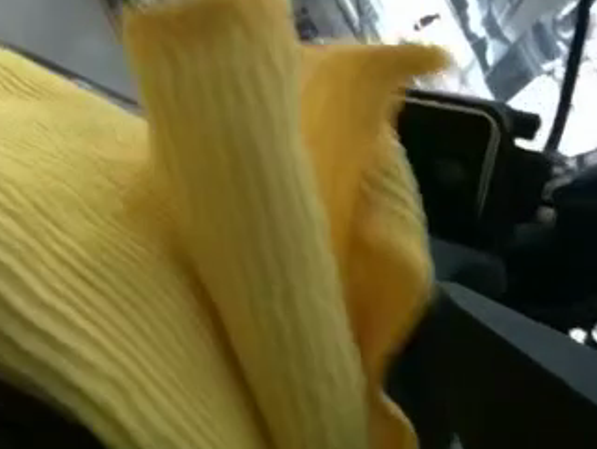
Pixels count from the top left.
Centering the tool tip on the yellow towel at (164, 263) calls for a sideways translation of 2 cm left.
